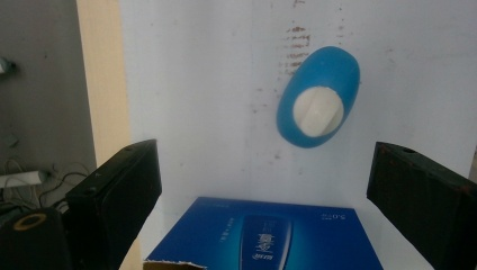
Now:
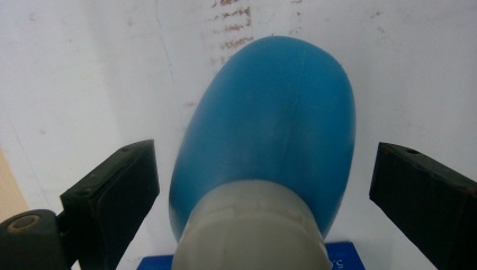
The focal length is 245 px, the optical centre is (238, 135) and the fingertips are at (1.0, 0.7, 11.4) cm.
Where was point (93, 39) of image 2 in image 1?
[207, 40]
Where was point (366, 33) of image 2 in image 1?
[381, 61]
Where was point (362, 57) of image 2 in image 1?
[377, 76]
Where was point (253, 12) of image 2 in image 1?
[311, 38]
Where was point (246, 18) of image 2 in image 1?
[306, 41]
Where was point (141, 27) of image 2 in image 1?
[239, 37]
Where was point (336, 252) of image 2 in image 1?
[341, 211]
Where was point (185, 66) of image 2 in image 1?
[261, 65]
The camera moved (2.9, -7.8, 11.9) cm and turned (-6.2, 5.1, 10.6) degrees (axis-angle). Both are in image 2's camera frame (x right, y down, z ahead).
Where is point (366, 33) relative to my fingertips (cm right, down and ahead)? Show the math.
Match in image 1: (381, 61)
Lens distortion: small
Corrected for the turn = (381, 61) rotated by (6.2, -5.1, -10.6) degrees = (341, 12)
Disparity in x = 341 - 366 = -25 px
Pixels from centre = 341 - 238 = 103 px
Depth = (focal length * move right - pixels from centre * move ahead) / disparity = (245 * 2.9 - 103 * 11.9) / (-25) = (710.5 - 1225.7) / (-25) = -515.2 / (-25) = 20.6 cm
Right of the camera = (x - centre x) * depth / focal length = (366 - 238) * 20.6 / 245 = 10.8 cm
Down from the camera = (y - centre y) * depth / focal length = (33 - 135) * 20.6 / 245 = -8.6 cm
Offset = (right, down, depth) - fingertips = (10.8, -8.6, 20.6) - (1.0, 0.7, 11.4) = (9.8, -9.3, 9.2) cm
Between the fingers? no
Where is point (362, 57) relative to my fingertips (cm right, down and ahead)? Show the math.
Match in image 1: (377, 76)
Lens distortion: small
Corrected for the turn = (377, 76) rotated by (6.2, -5.1, -10.6) degrees = (339, 28)
Disparity in y = 28 - 57 = -29 px
Pixels from centre = 28 - 135 = -107 px
Depth = (focal length * move down - pixels from centre * move ahead) / disparity = (245 * (-7.8) - (-107) * 11.9) / (-29) = (-1911 - (-1273.3)) / (-29) = -637.7 / (-29) = 22.0 cm
Right of the camera = (x - centre x) * depth / focal length = (362 - 238) * 22.0 / 245 = 11.1 cm
Down from the camera = (y - centre y) * depth / focal length = (57 - 135) * 22.0 / 245 = -7.0 cm
Offset = (right, down, depth) - fingertips = (11.1, -7.0, 22.0) - (1.0, 0.7, 11.4) = (10.1, -7.7, 10.6) cm
Between the fingers? no
